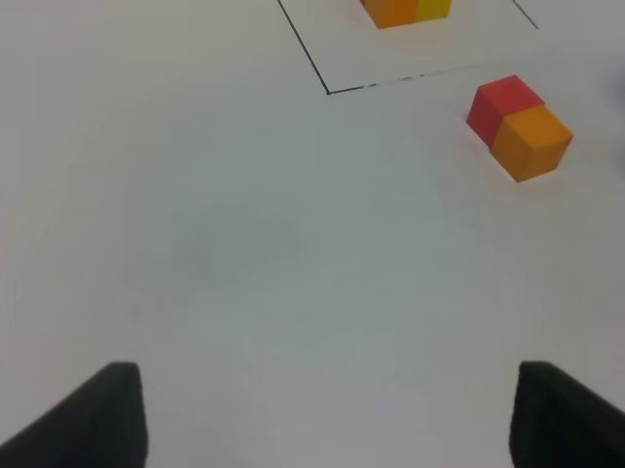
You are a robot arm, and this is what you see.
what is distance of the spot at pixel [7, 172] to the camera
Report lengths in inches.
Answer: 18.3
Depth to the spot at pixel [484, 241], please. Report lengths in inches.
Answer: 17.3
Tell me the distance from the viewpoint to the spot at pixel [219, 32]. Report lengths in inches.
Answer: 23.1
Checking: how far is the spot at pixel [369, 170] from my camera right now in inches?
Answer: 18.9
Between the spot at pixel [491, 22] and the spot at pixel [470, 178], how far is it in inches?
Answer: 8.9
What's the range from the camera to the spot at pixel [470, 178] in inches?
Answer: 18.8
